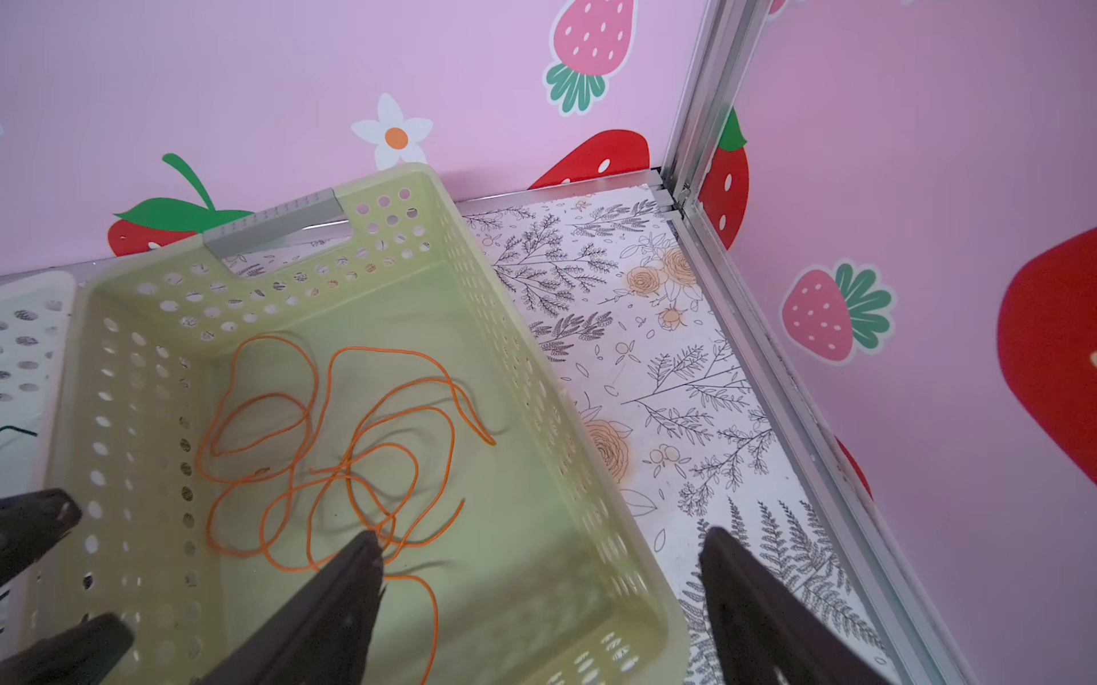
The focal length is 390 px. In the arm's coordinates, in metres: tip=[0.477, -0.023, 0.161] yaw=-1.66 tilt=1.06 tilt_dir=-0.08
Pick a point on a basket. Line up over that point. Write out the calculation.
Basket: at (557, 607)
Where the gripper would land: (541, 583)
Gap right in the image ≈ 0.009 m
Gap up in the image ≈ -0.010 m
Image right, in the arm's axes = (cos(yaw), sin(yaw)) = (cos(-1.66), sin(-1.66)) = (-0.089, -0.996)
Image up, in the arm's axes = (-sin(yaw), cos(yaw)) = (0.996, -0.089)
Move = gap right · image right + gap up · image up = 0.009 · (-0.089, -0.996) + (-0.010) · (0.996, -0.089) = (-0.011, -0.008) m
Target = tip + move = (0.477, -0.023) + (-0.011, -0.008) = (0.466, -0.031) m
Distance to move = √((-0.011)² + (-0.008)²) = 0.014 m
Lined up before moving (within 0.02 m)? 0.014 < 0.02, so yes
